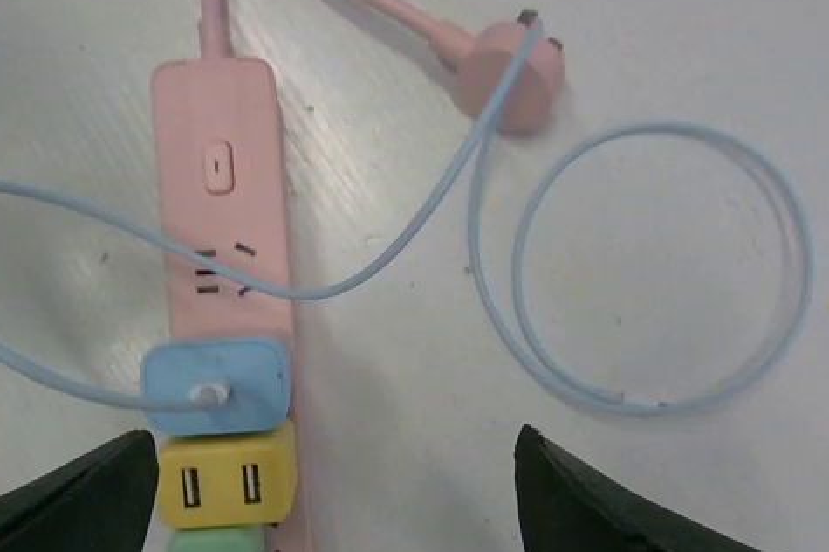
Where would the yellow adapter land, bottom or top, once the image is given a quarter-turn counterclockwise?
Answer:
bottom
Which side edge of the image, left or right, would the yellow adapter reach if pushed sideways along the longest route out?
Answer:
right
